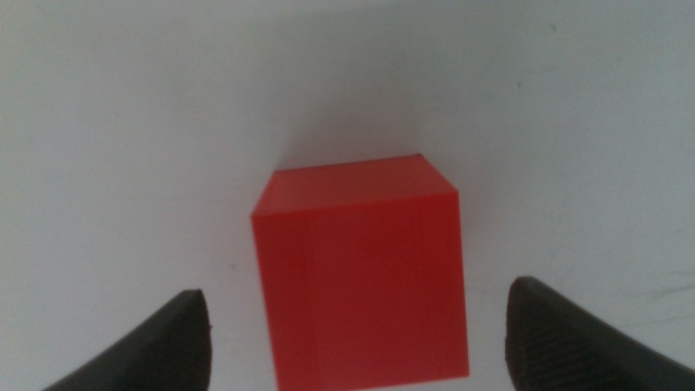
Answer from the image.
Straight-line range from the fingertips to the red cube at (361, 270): 13 millimetres.
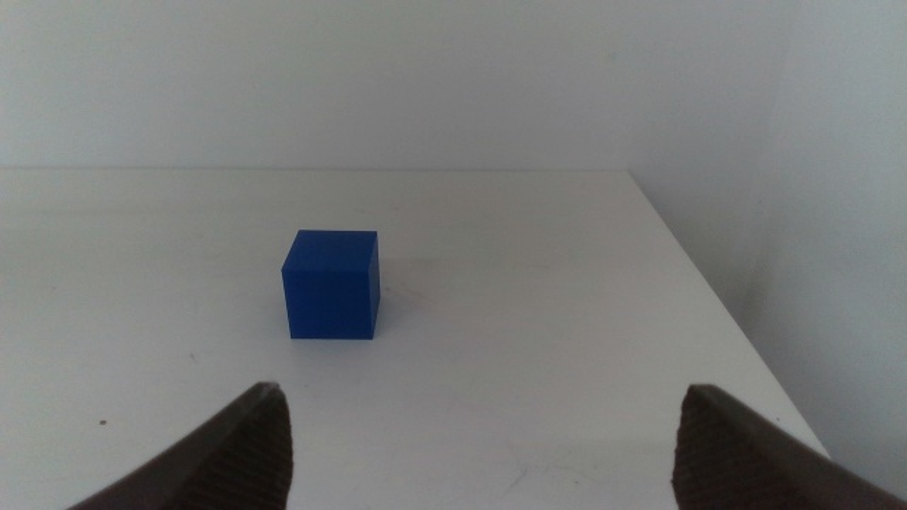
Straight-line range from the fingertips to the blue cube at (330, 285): 279 millimetres.
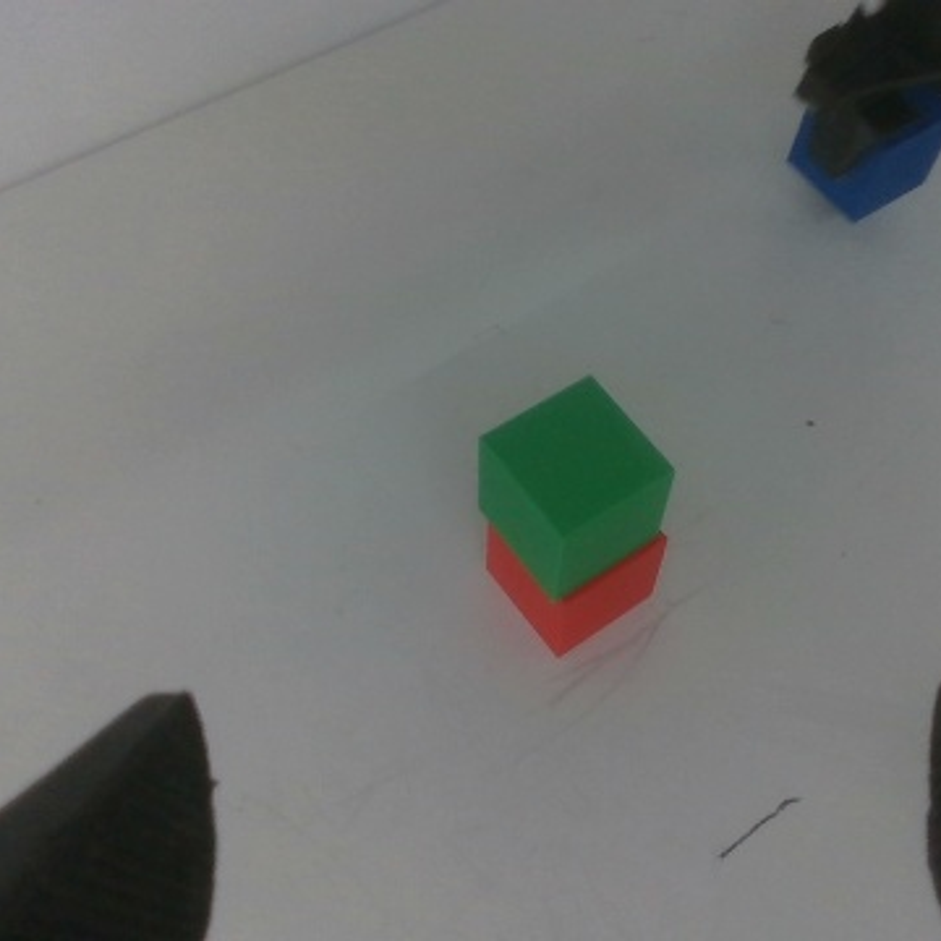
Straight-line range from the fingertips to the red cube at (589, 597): 328 millimetres.
